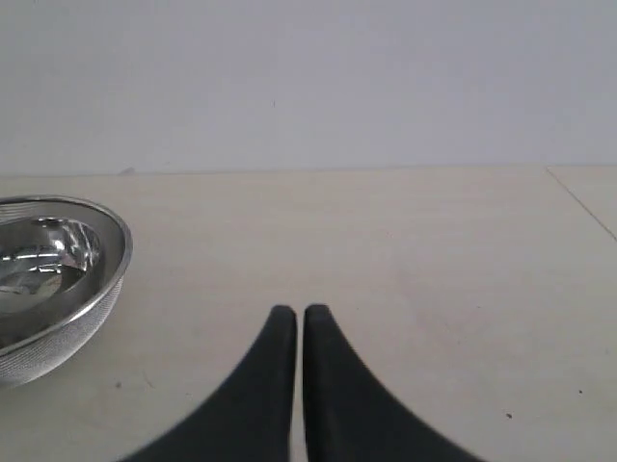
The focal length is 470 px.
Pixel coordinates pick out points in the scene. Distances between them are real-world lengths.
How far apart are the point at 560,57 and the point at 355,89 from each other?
0.816ft

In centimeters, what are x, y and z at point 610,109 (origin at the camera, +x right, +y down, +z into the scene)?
(39.1, -13.1, 61.9)

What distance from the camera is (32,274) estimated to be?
422 millimetres

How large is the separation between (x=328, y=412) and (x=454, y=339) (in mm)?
347

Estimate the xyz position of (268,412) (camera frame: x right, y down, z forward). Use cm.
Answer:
(-0.6, 3.0, 7.0)

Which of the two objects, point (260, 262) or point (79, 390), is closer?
point (79, 390)

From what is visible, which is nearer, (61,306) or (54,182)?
(61,306)

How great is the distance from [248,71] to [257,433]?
22.37 inches

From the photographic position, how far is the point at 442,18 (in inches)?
21.90

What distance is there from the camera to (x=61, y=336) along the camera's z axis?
0.32 m

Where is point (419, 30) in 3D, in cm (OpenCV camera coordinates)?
(13.2, -21.3, 56.3)

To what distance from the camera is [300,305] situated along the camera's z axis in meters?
0.43

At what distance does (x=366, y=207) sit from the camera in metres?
0.58

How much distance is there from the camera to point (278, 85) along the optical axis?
60.1 centimetres

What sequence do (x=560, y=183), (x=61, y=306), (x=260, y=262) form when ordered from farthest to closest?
(x=560, y=183)
(x=260, y=262)
(x=61, y=306)

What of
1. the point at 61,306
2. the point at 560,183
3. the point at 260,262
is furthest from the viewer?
the point at 560,183

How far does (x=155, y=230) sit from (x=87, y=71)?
0.740 ft

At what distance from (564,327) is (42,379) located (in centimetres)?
41.6

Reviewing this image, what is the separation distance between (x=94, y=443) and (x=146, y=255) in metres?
0.21

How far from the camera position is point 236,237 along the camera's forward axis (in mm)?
526

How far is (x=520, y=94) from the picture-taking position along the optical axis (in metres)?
0.61

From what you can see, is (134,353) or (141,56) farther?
(141,56)

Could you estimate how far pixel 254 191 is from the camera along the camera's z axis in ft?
2.03
